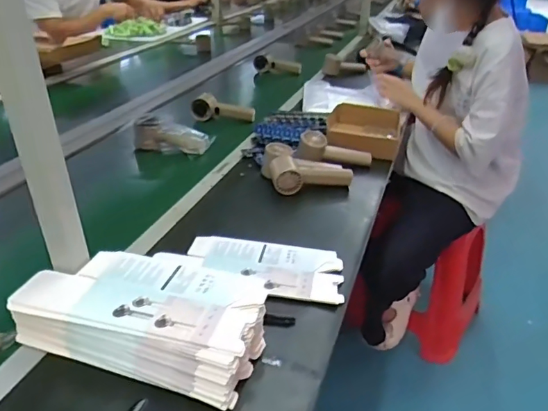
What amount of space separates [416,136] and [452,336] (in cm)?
64.0

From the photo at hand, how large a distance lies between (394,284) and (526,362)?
84.9cm

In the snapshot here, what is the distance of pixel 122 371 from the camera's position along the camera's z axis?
540mm

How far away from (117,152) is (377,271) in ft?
2.227

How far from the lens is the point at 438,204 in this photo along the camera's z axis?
1.359 metres

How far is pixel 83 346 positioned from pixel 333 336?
0.956 feet

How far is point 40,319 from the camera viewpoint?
22.10 inches

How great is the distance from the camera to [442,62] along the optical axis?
1.265 m

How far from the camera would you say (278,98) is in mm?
1759

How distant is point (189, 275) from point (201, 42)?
1.559 m

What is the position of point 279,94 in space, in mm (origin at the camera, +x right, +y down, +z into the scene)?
(21, -395, 1754)

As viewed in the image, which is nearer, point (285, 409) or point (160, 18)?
point (285, 409)

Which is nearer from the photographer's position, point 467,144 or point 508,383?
point 467,144

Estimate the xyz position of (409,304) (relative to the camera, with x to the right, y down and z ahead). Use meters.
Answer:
(0.420, 0.307, 1.498)

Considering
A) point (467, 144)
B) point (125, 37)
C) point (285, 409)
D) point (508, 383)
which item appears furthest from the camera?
point (125, 37)

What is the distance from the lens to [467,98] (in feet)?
3.962

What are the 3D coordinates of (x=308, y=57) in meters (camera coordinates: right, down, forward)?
(0.146, -0.631, 2.086)

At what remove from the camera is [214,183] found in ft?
3.089

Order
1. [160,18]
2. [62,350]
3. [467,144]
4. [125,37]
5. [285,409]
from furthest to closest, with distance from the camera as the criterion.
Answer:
[160,18]
[125,37]
[467,144]
[62,350]
[285,409]

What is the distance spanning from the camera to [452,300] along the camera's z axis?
4.922 feet

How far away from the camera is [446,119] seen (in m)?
1.219

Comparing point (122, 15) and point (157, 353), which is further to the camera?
point (122, 15)

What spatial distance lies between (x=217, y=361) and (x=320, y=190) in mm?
520
